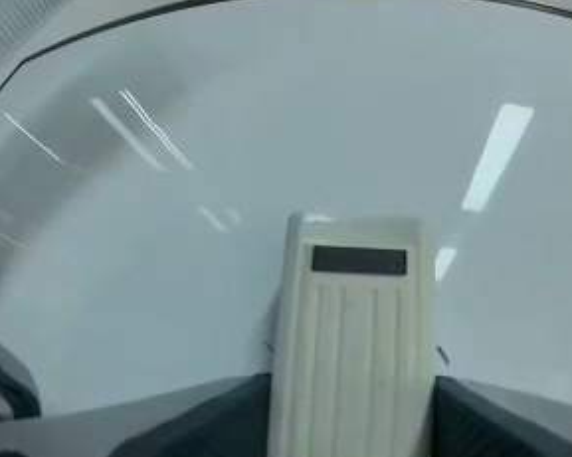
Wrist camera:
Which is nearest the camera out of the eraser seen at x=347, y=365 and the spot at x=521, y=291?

the eraser seen at x=347, y=365

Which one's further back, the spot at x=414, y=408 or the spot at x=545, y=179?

the spot at x=545, y=179

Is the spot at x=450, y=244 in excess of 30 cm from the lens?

no

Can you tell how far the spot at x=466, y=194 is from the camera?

13.5 cm

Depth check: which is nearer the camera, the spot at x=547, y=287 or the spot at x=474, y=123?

the spot at x=547, y=287

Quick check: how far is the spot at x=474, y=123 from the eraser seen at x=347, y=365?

15.8 cm

